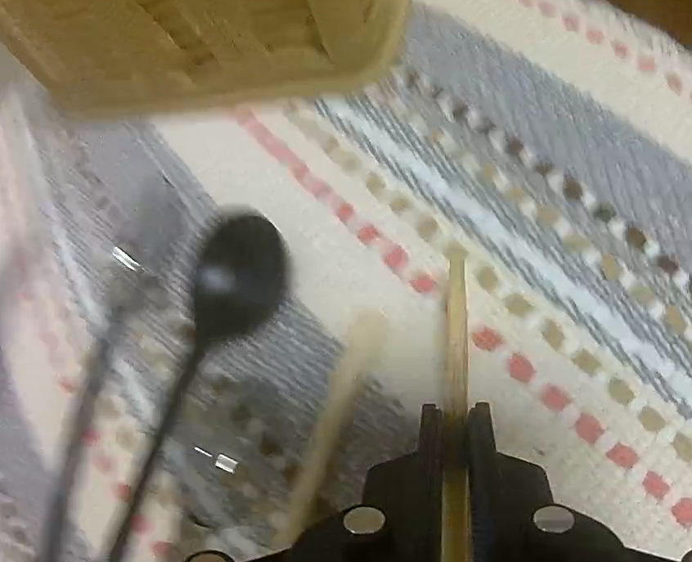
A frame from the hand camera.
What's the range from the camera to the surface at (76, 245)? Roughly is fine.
20 cm
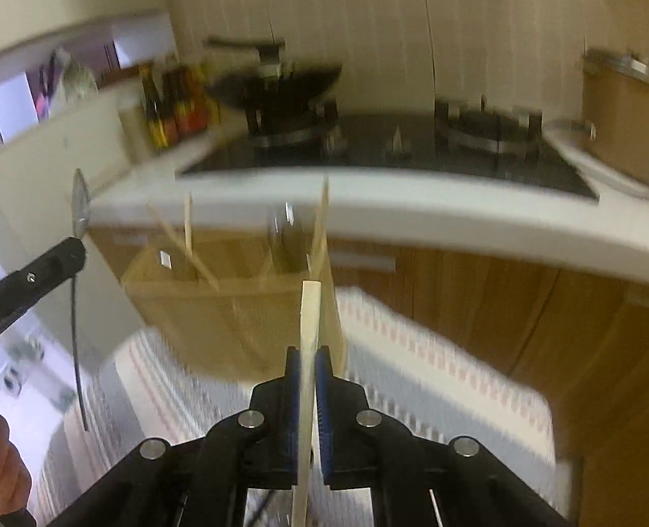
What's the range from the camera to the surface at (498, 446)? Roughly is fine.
21 cm
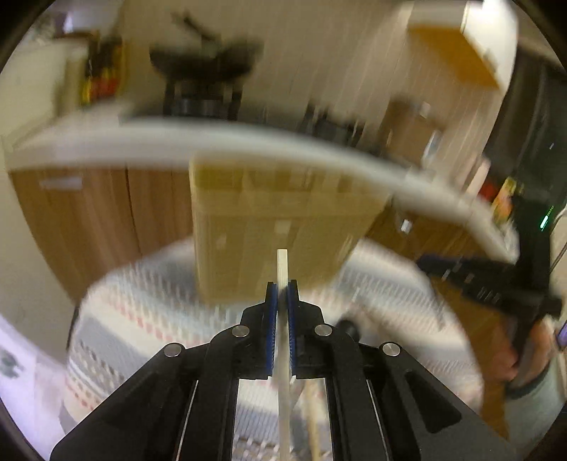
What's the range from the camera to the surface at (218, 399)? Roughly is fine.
5 cm
